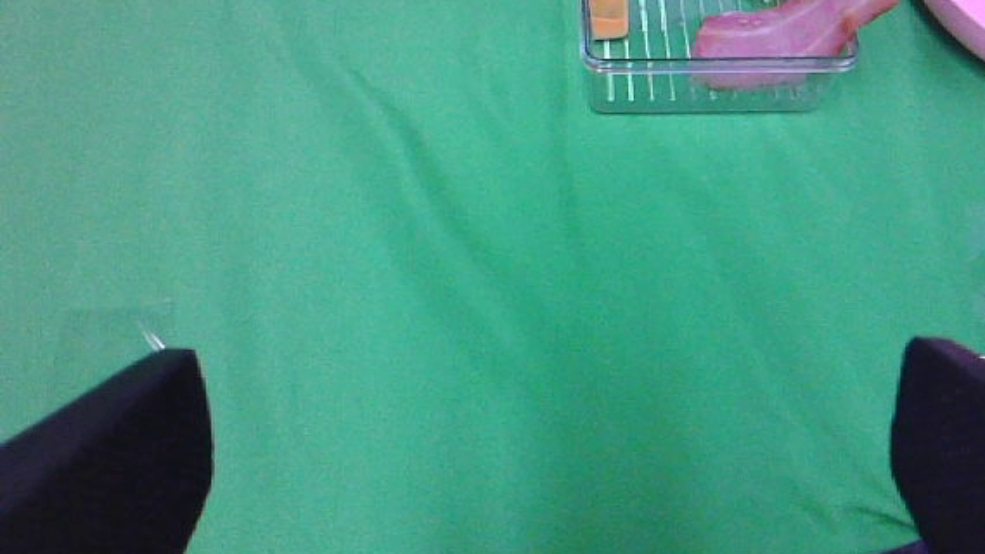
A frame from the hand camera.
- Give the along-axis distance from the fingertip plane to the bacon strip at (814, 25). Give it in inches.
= 13.3
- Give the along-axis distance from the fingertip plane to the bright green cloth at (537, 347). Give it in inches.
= 9.0
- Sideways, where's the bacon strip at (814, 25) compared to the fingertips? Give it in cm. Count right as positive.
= +14.1
